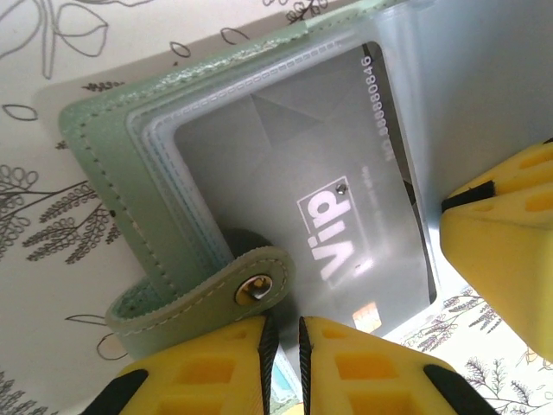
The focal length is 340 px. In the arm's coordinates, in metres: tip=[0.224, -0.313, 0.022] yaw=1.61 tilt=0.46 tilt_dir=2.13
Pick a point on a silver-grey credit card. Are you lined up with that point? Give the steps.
Silver-grey credit card: pixel (285, 173)
Going straight down, the gripper lands at: (285, 331)
Gap right in the image ≈ 0.000 m
Gap up in the image ≈ 0.045 m
Image right, in the arm's axes = (cos(yaw), sin(yaw)) = (cos(1.61), sin(1.61)) = (-0.039, 0.999)
Image up, in the arm's axes = (-sin(yaw), cos(yaw)) = (-0.999, -0.039)
Move = gap right * image right + gap up * image up = 0.000 * (-0.039, 0.999) + 0.045 * (-0.999, -0.039) = (-0.045, -0.002) m
Target = tip + move = (0.224, -0.313) + (-0.045, -0.002) = (0.179, -0.315) m
Distance to move = sqrt((-0.045)^2 + (-0.002)^2) = 0.045 m
Lined up (within 0.02 m)? 0.045 >= 0.02, so no
